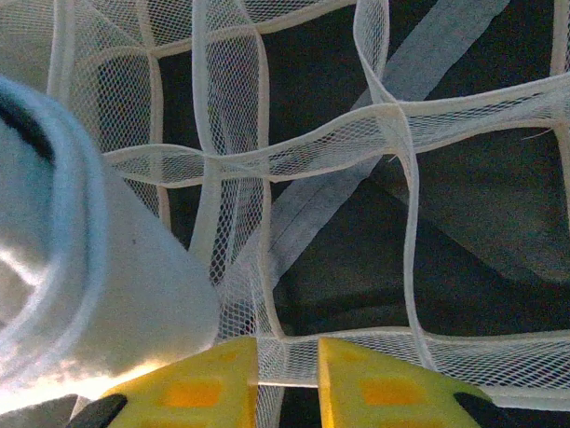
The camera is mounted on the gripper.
Which is closer to where the photo was taken from, the point at (178, 118) or the point at (547, 36)? Tell me briefly.
The point at (547, 36), by the look of it.
Which is nearest the camera out of the point at (243, 371) and the point at (550, 312)? Tell me briefly.
The point at (243, 371) is closer to the camera.
What distance is the point at (152, 400) from the camera at? Tell me briefly.
That's 0.061 meters.
What's the distance from my viewpoint to the point at (523, 313)? Tell me briefly.
It's about 0.162 meters away.
Give the depth of the point at (416, 43) relative to the camera. Tell me briefly.
Somewhere near 0.180 meters.
